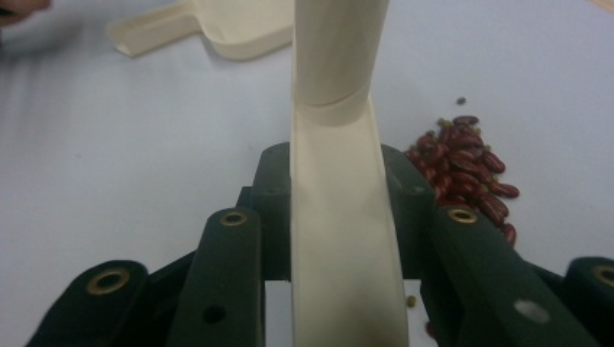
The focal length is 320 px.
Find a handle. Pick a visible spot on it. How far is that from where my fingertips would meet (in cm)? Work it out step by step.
Where the fingertips would meet: pixel (331, 191), depth ≈ 11.2 cm
Handle: pixel (341, 217), depth ≈ 8.0 cm
Forward = object depth - fingertip depth = 8.0 - 11.2 = -3.2 cm
Right of the fingertips ≈ 0.0 cm
Down from the fingertips ≈ 0.5 cm
Distance = √(forward² + right² + down²) = √((-3.2)² + 0.0² + 0.5²) = 3.2 cm
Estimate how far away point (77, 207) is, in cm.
20.7
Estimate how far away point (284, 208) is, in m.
0.080
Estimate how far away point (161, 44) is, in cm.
29.0
